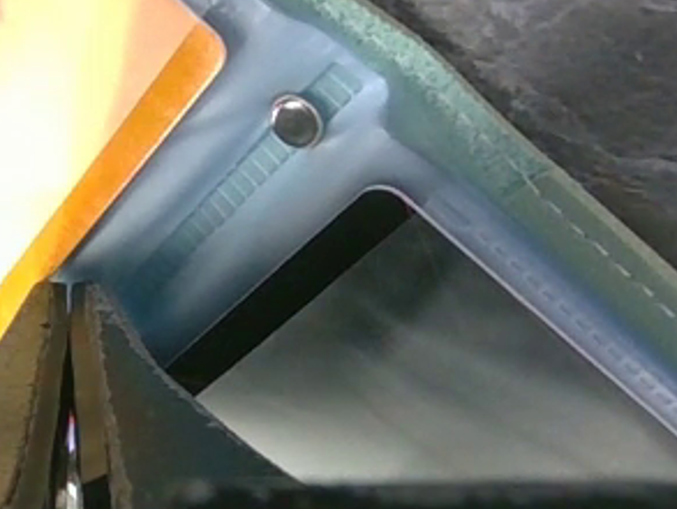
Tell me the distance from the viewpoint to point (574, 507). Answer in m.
0.037 m.
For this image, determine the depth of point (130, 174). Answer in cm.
12.3 cm.
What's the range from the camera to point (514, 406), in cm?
12.1 cm.
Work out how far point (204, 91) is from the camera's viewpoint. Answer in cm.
11.4 cm.
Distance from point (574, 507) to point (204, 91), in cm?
8.5 cm.
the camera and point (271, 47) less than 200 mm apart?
Yes.
